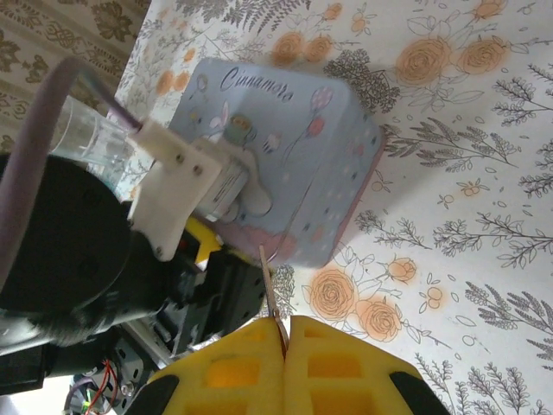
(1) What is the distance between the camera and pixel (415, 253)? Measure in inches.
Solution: 9.2 inches.
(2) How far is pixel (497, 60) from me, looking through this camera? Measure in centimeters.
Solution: 23.0 centimeters.
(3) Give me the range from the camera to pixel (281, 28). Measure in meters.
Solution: 0.366 meters.
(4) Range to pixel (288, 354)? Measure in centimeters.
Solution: 7.1 centimeters.
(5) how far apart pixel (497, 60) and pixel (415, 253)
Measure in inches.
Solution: 5.7 inches.
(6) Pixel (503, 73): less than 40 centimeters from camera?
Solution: Yes.
